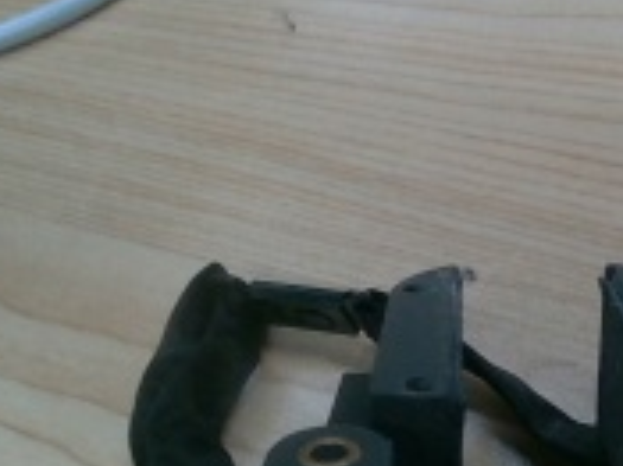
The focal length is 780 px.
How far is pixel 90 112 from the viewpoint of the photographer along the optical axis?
0.180 m

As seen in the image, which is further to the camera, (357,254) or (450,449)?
(357,254)

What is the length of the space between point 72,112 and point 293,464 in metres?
0.130

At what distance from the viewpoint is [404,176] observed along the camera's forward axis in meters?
0.146

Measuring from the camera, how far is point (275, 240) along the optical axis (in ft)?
0.478

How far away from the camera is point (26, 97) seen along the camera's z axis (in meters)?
0.188

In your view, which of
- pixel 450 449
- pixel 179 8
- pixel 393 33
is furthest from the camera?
pixel 179 8

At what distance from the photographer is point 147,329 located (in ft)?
0.467

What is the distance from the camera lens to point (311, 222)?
146 millimetres

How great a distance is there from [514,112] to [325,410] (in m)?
0.072

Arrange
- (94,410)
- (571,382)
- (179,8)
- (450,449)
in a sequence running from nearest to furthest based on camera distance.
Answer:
(450,449) → (571,382) → (94,410) → (179,8)

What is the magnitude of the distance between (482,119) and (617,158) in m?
0.028

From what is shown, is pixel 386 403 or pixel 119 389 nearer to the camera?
pixel 386 403

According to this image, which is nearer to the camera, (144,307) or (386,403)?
(386,403)

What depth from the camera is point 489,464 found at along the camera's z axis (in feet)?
0.361

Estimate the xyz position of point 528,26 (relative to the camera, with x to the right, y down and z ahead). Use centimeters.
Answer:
(4.6, -4.3, 16.0)

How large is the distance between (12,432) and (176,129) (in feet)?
0.219

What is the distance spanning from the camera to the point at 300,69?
6.72 inches

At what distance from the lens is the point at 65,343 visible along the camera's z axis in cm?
14.6

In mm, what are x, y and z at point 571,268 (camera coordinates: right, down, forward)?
(43, 6, 124)

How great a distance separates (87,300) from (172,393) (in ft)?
0.169

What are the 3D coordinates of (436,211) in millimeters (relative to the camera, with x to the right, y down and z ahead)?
(23, -4, 139)

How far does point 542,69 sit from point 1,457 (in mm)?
120
